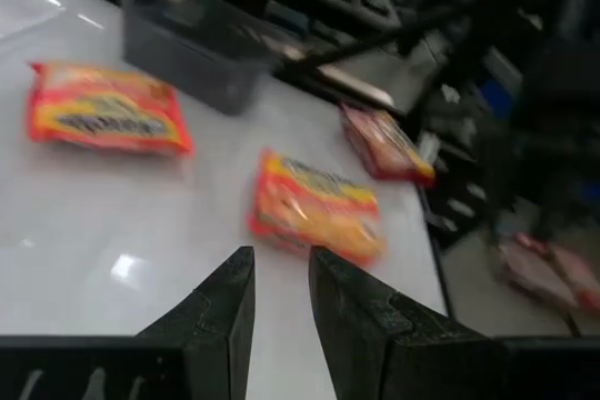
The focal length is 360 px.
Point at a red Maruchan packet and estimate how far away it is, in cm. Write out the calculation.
Position in the image: (100, 107)
Edges: (29, 99), (181, 115)
Span in the image = sqrt((181 - 29)^2 + (115 - 99)^2) = 153 px
Physical span ≈ 13.8 cm
Distance from the camera = focal length * physical span / span in the image = 360 * 13.8 / 153 = 32.5 cm
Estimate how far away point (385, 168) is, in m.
0.462
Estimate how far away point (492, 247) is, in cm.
205.8
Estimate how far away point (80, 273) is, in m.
0.249
